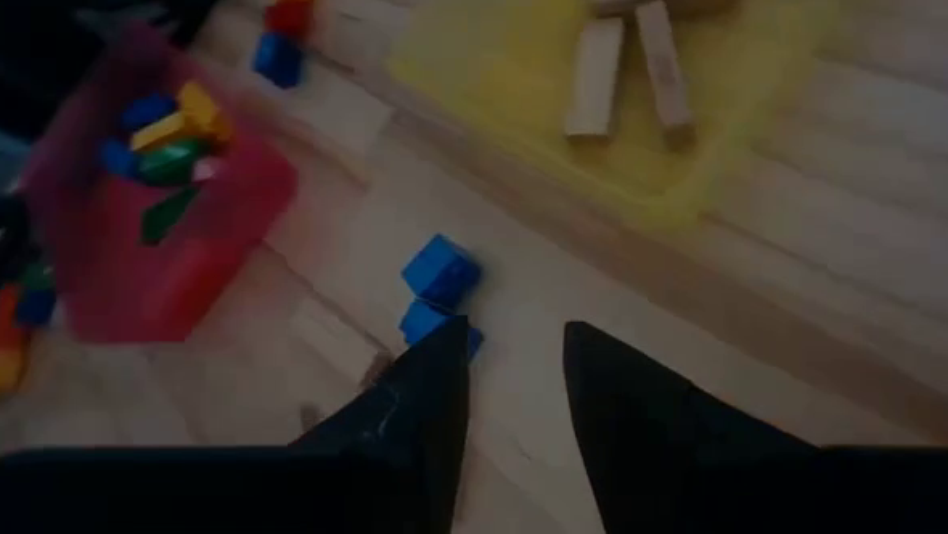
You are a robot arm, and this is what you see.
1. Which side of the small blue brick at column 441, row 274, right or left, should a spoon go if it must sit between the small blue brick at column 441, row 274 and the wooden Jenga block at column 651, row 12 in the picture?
Right.
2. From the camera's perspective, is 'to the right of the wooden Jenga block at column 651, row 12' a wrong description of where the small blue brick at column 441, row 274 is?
Yes.
